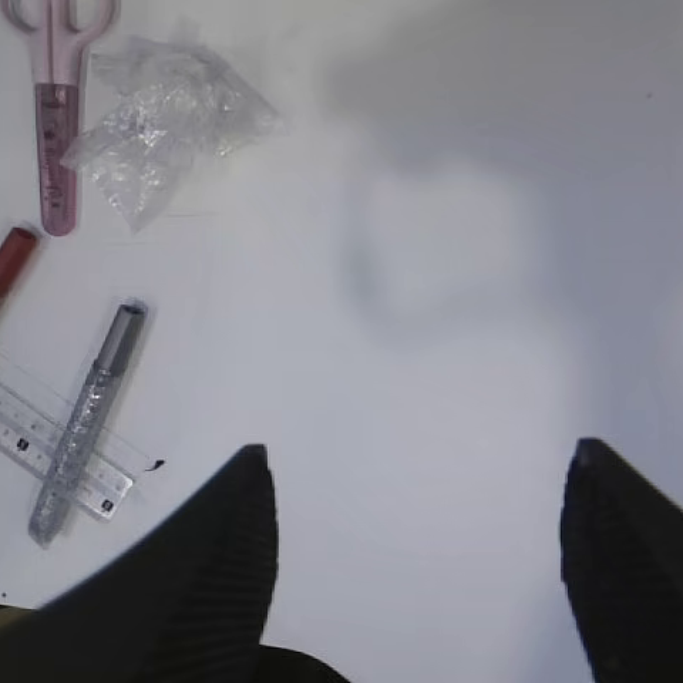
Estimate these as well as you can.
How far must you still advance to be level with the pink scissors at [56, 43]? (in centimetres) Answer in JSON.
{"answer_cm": 24.8}
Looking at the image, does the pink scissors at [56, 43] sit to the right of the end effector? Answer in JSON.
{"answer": false}
